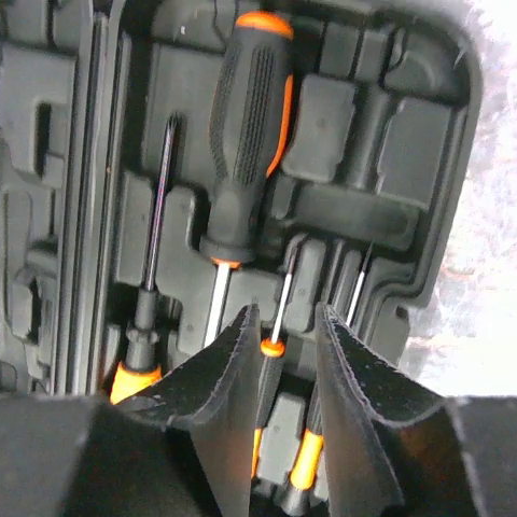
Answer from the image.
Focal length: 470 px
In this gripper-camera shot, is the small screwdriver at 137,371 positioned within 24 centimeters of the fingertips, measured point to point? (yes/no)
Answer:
yes
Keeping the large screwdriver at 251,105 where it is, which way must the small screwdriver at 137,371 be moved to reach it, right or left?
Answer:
right
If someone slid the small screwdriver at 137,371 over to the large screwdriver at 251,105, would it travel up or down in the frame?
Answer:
up
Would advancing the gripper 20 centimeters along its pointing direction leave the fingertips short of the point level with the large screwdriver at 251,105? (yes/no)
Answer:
no
